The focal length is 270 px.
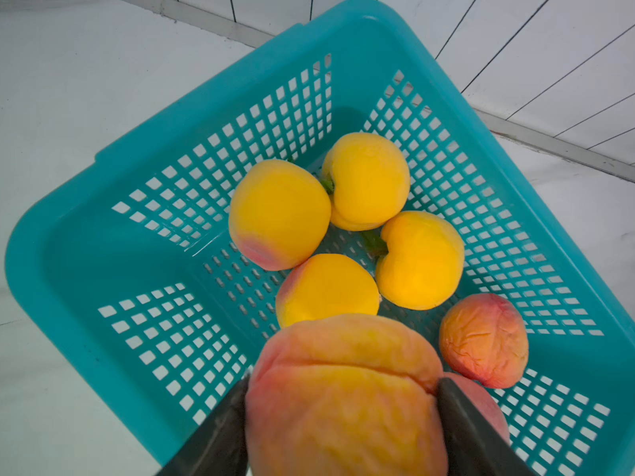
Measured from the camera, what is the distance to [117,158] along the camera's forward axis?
0.15m

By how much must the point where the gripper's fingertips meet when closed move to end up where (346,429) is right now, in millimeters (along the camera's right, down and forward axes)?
(-1, -2, -22)

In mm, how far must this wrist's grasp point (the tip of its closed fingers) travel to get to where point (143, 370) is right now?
114

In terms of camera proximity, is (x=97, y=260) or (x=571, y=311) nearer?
(x=97, y=260)

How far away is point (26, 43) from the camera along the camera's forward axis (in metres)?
0.25

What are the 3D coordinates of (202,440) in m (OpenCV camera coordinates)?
(-0.029, 0.048, 0.070)

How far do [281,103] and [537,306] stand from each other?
0.26 metres

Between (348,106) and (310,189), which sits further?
(348,106)

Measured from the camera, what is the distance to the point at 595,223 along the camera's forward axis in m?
0.30

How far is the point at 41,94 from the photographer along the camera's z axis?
0.817 feet

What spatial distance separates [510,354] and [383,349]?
0.17 m

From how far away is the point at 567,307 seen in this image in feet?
0.64

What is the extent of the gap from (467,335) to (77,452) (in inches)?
12.39

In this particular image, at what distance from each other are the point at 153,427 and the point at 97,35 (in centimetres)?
30.9

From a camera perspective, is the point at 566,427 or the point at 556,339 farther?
the point at 556,339

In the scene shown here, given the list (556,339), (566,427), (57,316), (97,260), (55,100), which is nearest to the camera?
(57,316)

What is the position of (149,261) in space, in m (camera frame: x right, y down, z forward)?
(-0.118, 0.016, 0.201)

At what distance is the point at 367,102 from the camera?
0.23 m

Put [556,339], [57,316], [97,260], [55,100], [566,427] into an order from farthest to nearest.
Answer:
[55,100], [556,339], [566,427], [97,260], [57,316]

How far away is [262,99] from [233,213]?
0.238 feet

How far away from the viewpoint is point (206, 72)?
0.27 metres

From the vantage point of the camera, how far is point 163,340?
17.4cm

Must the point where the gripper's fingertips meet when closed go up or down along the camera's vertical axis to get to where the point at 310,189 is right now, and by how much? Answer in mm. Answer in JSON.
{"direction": "up", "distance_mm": 82}

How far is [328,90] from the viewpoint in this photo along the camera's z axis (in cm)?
21.2

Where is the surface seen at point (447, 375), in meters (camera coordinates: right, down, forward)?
(0.106, 0.104, 0.208)

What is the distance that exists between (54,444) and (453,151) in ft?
1.20

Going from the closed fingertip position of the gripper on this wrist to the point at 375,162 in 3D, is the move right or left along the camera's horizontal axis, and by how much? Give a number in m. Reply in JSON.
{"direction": "right", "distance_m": 0.034}
